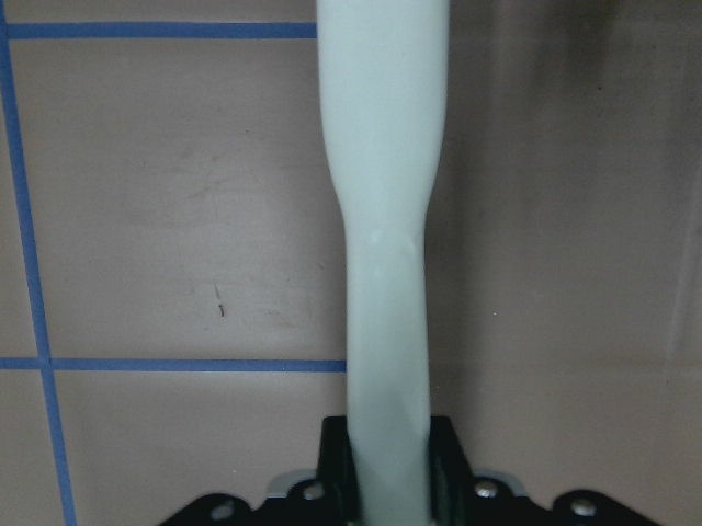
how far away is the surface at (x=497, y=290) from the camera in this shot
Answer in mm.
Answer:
Roughly 376mm.
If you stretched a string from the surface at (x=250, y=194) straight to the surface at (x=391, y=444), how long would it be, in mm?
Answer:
Roughly 256mm.
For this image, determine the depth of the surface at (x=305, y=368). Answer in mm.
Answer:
Roughly 391mm.
